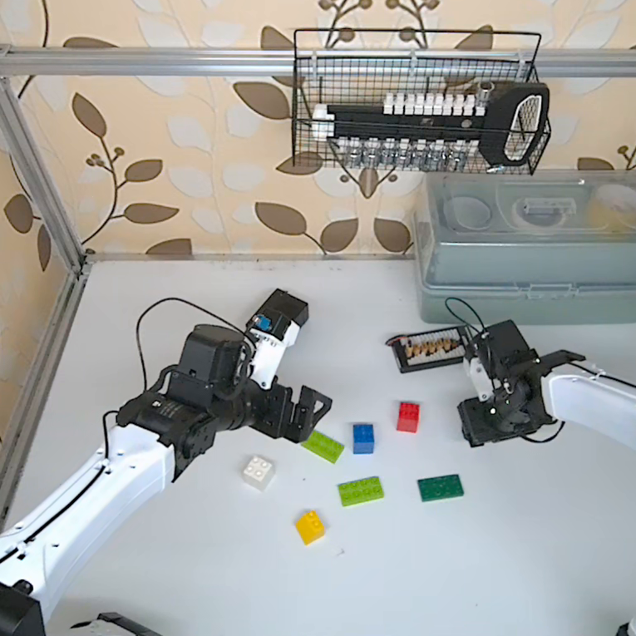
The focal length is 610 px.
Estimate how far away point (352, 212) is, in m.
1.180
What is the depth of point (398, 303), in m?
1.153
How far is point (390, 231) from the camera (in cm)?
120.8
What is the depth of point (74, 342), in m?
1.113
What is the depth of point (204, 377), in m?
0.632
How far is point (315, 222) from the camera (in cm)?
119.9
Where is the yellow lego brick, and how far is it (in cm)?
(309, 522), 86.9 cm
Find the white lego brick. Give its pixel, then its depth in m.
(258, 472), 0.904 m
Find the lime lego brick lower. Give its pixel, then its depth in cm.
(360, 491), 91.6 cm
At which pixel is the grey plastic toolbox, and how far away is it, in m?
(491, 246), 0.960 m
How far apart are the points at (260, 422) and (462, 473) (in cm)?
36.5
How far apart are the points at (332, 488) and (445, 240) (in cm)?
42.8
